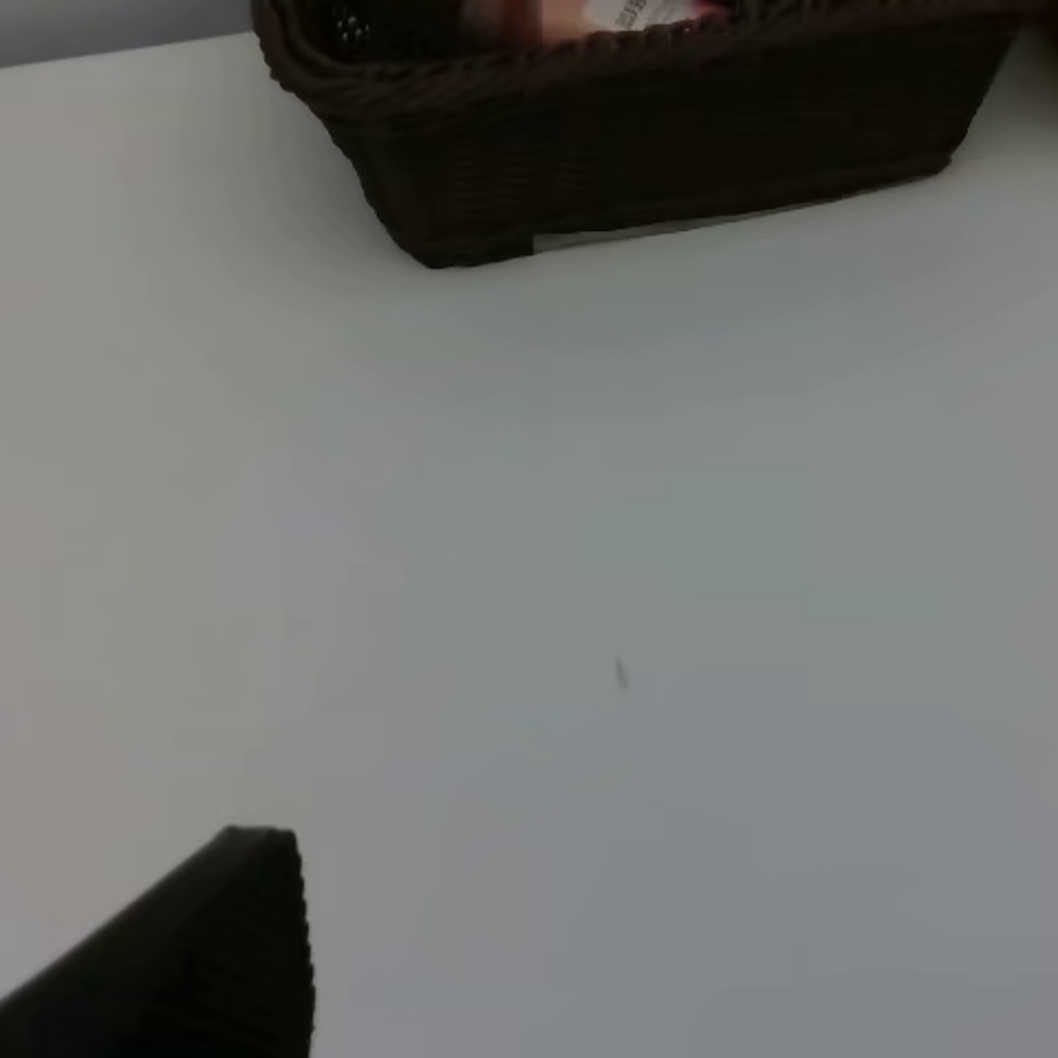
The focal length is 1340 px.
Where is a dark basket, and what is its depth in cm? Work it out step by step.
Position in the image: (776, 104)
Edges: (331, 133), (964, 133)
Size in the image = 964 - 331 = 633 px
Real size ≈ 25.4 cm
Depth = focal length · real size / size in the image = 1340 · 25.4 / 633 = 53.8 cm
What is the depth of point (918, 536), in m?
0.478
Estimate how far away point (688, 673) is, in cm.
44.0
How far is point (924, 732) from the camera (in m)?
0.426
